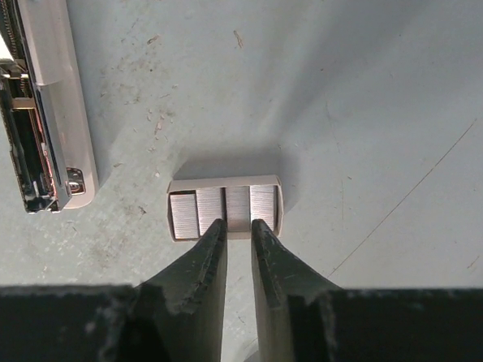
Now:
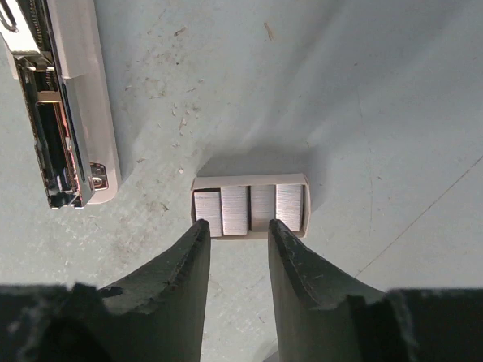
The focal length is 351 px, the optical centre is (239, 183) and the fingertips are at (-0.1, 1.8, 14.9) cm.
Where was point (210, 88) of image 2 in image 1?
[184, 93]
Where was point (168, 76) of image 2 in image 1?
[142, 83]
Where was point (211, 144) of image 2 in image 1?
[186, 147]
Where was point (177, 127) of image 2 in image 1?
[152, 131]
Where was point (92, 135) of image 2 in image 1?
[68, 141]
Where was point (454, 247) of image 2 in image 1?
[422, 243]
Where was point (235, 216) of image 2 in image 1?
[210, 217]
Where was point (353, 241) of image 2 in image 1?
[327, 239]
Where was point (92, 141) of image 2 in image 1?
[69, 147]
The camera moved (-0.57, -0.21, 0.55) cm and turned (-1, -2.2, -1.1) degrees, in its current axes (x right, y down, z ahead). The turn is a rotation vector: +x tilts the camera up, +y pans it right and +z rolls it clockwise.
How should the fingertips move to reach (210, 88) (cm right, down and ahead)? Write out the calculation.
In image 1: (184, 93)
Lens distortion: small
Without the rotation = (184, 93) rotated by (1, 2.2, 1.1) degrees = (199, 86)
Disparity in x = 199 - 210 = -11 px
Pixels from centre = 199 - 239 = -40 px
Depth = (focal length * move right - pixels from centre * move ahead) / disparity = (351 * (-0.57) - (-40) * 0.55) / (-11) = (-200.07 - (-22)) / (-11) = -178.07 / (-11) = 16.2 cm
Right of the camera = (x - centre x) * depth / focal length = (210 - 239) * 16.2 / 351 = -1.3 cm
Down from the camera = (y - centre y) * depth / focal length = (88 - 183) * 16.2 / 351 = -4.4 cm
Offset = (right, down, depth) - fingertips = (-1.3, -4.4, 16.2) - (-0.1, 1.8, 14.9) = (-1.2, -6.2, 1.3) cm
Between the fingers? no
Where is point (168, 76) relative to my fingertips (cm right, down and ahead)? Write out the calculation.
In image 1: (142, 83)
Lens distortion: small
Without the rotation = (142, 83) rotated by (1, 2.2, 1.1) degrees = (158, 76)
Disparity in x = 158 - 168 = -10 px
Pixels from centre = 158 - 239 = -81 px
Depth = (focal length * move right - pixels from centre * move ahead) / disparity = (351 * (-0.57) - (-81) * 0.55) / (-10) = (-200.07 - (-44.55)) / (-10) = -155.52 / (-10) = 15.6 cm
Right of the camera = (x - centre x) * depth / focal length = (168 - 239) * 15.6 / 351 = -3.2 cm
Down from the camera = (y - centre y) * depth / focal length = (76 - 183) * 15.6 / 351 = -4.8 cm
Offset = (right, down, depth) - fingertips = (-3.2, -4.8, 15.6) - (-0.1, 1.8, 14.9) = (-3.1, -6.6, 0.7) cm
Between the fingers? no
